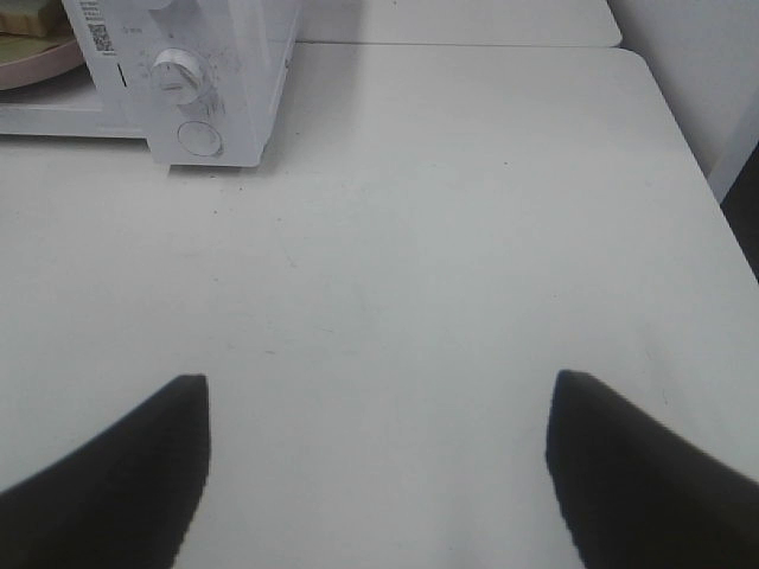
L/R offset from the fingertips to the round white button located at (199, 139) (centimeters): left: 14
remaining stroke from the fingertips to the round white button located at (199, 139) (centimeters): 41
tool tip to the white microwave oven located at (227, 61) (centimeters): 39
